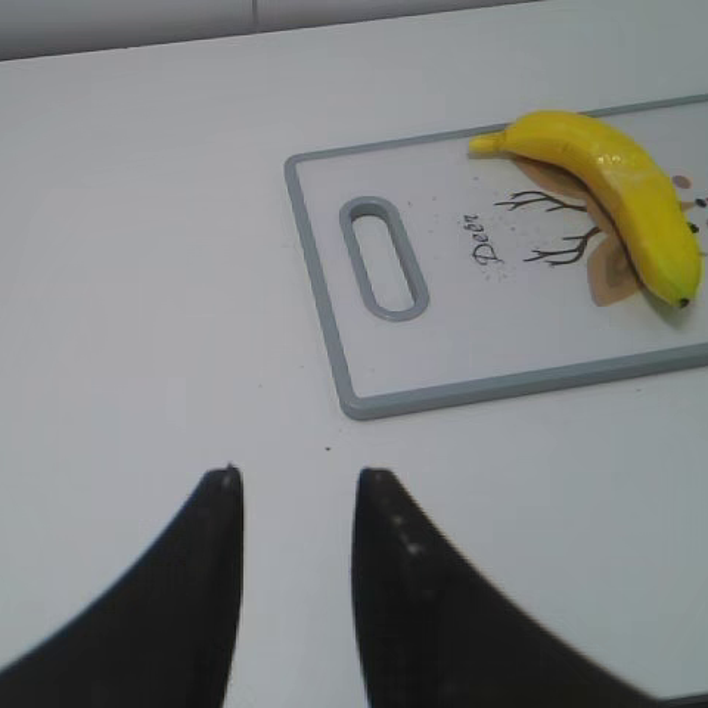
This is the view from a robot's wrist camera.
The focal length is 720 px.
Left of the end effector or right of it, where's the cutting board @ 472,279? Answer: right
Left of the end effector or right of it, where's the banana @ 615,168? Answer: right
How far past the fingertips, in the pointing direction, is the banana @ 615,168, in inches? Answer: 14.3 inches
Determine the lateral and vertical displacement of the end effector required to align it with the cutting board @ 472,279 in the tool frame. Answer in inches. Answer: 4.4 inches to the right, 2.1 inches down
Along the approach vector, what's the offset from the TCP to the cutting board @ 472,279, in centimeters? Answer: 32.8 centimeters
